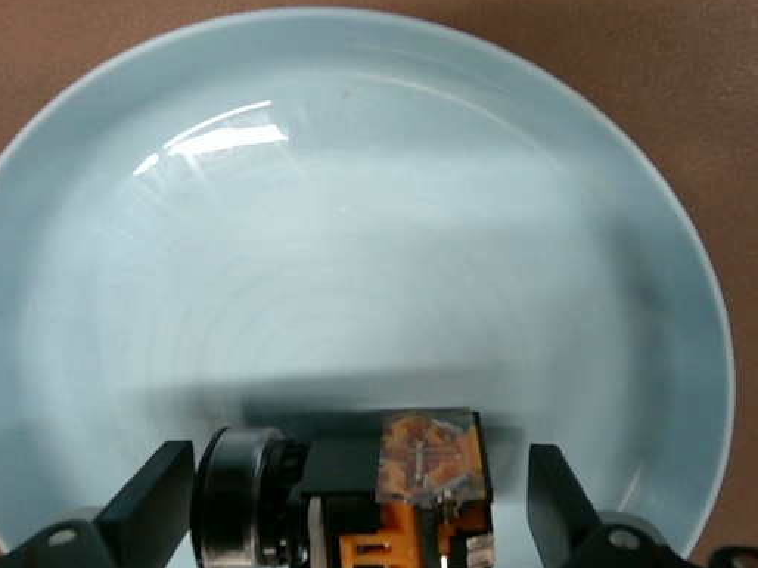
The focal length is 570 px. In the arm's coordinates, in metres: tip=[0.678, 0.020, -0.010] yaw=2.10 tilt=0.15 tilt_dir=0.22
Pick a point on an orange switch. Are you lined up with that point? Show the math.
Orange switch: at (393, 511)
Spot straight below the gripper: (361, 474)
Offset right in the picture ~ 0.012 m
Offset up in the picture ~ 0.018 m (as if seen from straight overhead; perspective puts the point's pixel below the landing spot)
Picture right, in the arm's axes = (cos(yaw), sin(yaw)) = (cos(2.10), sin(2.10)) = (-0.505, 0.863)
Picture up, in the arm's axes = (-sin(yaw), cos(yaw)) = (-0.863, -0.505)
Move = offset right * picture right + offset up * picture up = 0.012 * (-0.505, 0.863) + 0.018 * (-0.863, -0.505) = (-0.022, 0.001) m
Goal = tip + move = (0.678, 0.020) + (-0.022, 0.001) = (0.656, 0.021) m
Distance to move = sqrt((-0.022)**2 + 0.001**2) = 0.022 m
Lined up (within 0.02 m)? 0.022 >= 0.02, so no
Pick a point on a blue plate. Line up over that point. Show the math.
Blue plate: at (363, 121)
Spot straight below the gripper: (361, 474)
Offset right in the picture ~ 0.007 m
Offset up in the picture ~ 0.099 m
Picture right, in the arm's axes = (cos(yaw), sin(yaw)) = (cos(2.10), sin(2.10)) = (-0.505, 0.863)
Picture up, in the arm's axes = (-sin(yaw), cos(yaw)) = (-0.863, -0.505)
Move = offset right * picture right + offset up * picture up = 0.007 * (-0.505, 0.863) + 0.099 * (-0.863, -0.505) = (-0.089, -0.044) m
Goal = tip + move = (0.678, 0.020) + (-0.089, -0.044) = (0.589, -0.024) m
Distance to move = sqrt((-0.089)**2 + (-0.044)**2) = 0.099 m
Lined up before the move (within 0.02 m)? 0.099 >= 0.02, so no
